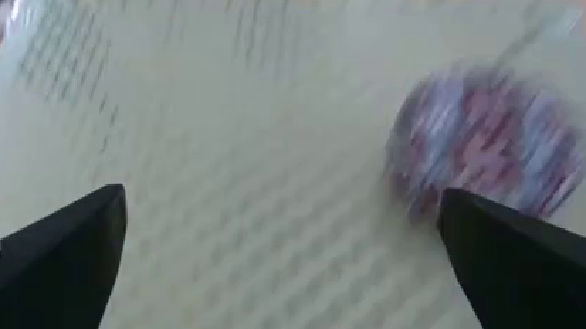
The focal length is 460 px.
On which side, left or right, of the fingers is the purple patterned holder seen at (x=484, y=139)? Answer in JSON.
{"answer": "right"}

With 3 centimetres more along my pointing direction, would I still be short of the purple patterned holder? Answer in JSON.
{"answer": true}

